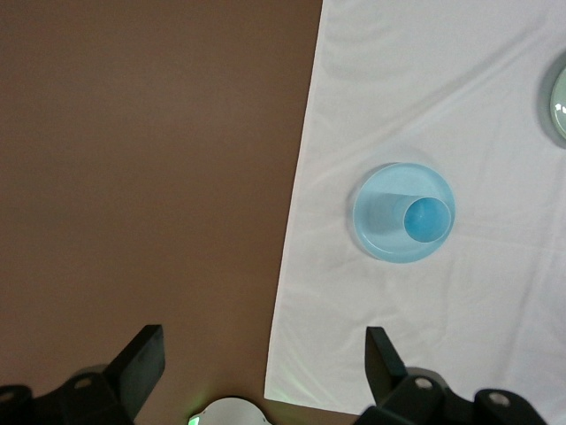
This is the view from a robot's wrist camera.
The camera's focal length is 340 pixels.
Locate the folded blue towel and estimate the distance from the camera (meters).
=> Not in frame
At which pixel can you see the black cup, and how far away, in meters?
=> Not found
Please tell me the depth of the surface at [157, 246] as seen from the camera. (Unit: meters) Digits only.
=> 0.648
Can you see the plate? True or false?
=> True
